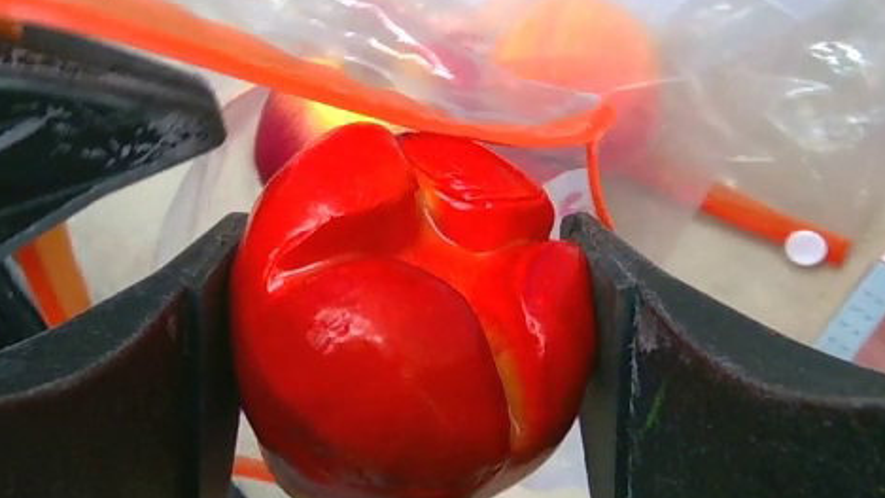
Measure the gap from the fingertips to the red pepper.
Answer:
47 millimetres.
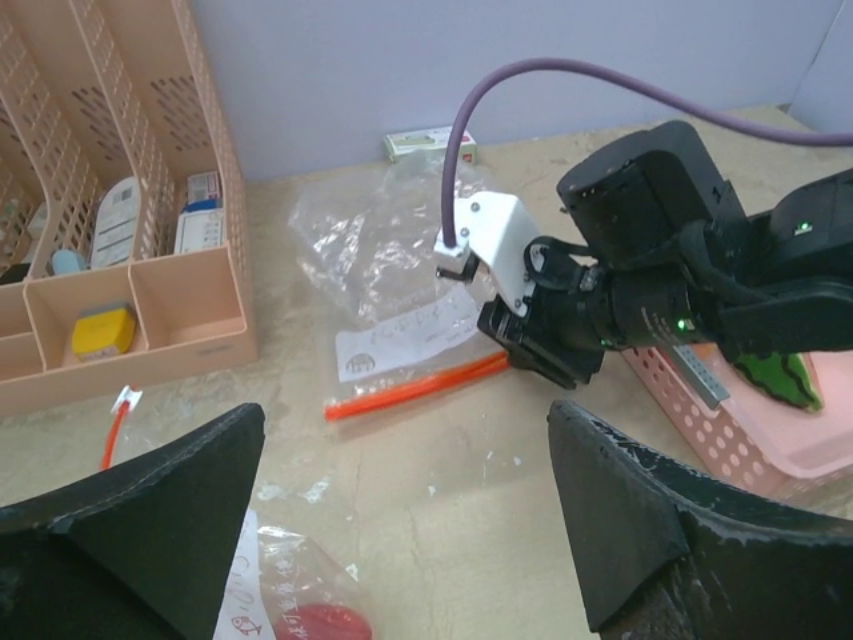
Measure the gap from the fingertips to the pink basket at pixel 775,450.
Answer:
288 millimetres.
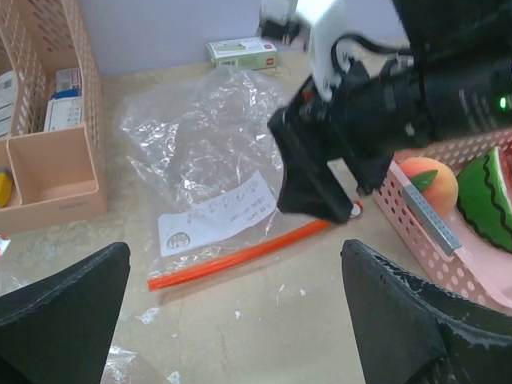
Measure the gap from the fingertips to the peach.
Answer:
334 millimetres.
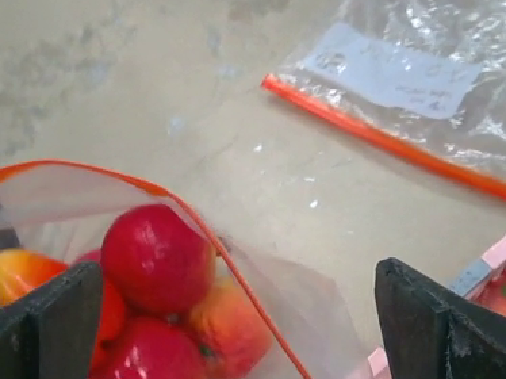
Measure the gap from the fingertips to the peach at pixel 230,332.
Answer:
197 millimetres.
